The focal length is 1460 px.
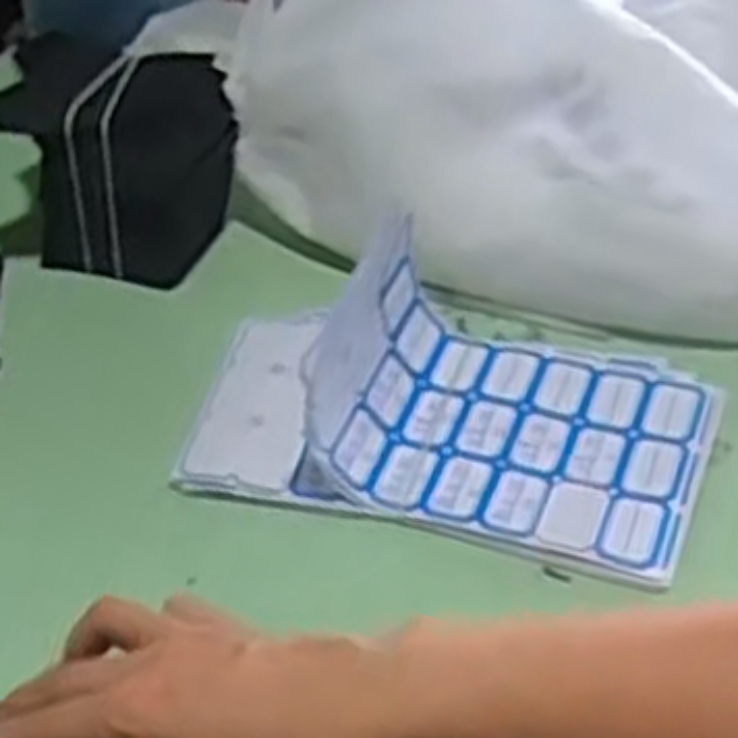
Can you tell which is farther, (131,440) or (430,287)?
(430,287)

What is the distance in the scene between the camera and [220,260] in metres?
0.734

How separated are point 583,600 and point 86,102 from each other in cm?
32.4

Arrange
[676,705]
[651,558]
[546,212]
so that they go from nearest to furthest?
1. [676,705]
2. [651,558]
3. [546,212]

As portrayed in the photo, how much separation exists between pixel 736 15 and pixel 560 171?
0.155 metres

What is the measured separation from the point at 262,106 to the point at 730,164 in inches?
8.95

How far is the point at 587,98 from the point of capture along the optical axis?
0.670 meters

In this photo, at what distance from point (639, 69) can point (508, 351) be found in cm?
13.9

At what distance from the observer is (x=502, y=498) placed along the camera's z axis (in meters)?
0.614

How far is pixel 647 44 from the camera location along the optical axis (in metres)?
0.668

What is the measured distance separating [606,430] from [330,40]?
0.231m

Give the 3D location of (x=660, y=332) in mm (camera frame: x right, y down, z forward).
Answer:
(137, -17, 698)

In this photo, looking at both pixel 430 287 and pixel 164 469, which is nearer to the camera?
pixel 164 469

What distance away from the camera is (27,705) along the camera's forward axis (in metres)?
0.498

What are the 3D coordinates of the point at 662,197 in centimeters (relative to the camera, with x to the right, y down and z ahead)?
(13.4, -7.8, 67.9)

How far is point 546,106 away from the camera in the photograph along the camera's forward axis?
0.677 metres

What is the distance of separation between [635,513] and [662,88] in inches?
7.74

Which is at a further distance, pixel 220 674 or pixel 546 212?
pixel 546 212

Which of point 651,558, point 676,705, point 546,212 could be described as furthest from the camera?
point 546,212

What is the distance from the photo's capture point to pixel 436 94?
689mm

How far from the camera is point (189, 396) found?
2.170 feet

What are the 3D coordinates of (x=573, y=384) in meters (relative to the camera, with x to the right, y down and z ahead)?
(0.093, 0.007, 0.672)

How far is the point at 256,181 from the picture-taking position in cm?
75.4
